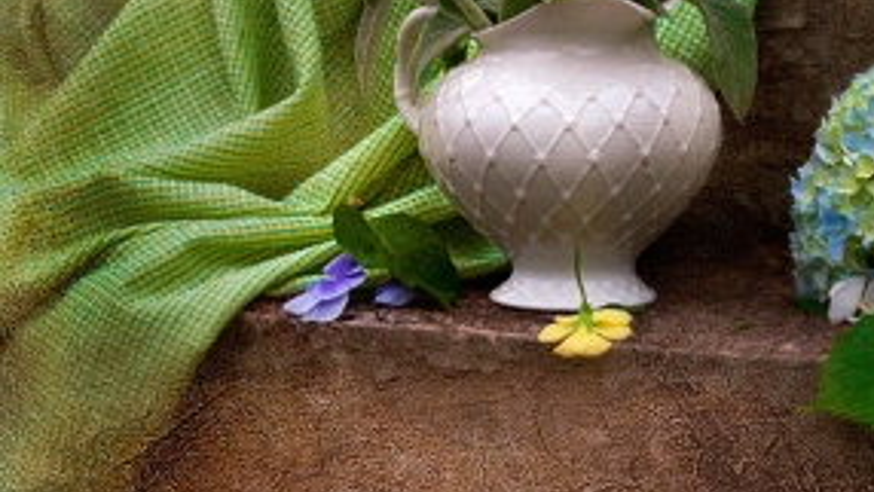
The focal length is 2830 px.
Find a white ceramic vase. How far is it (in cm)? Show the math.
Pixel: (566, 145)
Edge pixels: (533, 10), (606, 304)
Size in pixels = sqrt((606 - 533)**2 + (304 - 10)**2) = 303 px
Physical size ~ 16.3 cm
Distance from the camera = focal length * physical size / size in pixels = 2830 * 16.3 / 303 = 152.2 cm
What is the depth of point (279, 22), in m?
1.729
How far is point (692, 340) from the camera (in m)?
1.487
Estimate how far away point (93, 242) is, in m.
1.624
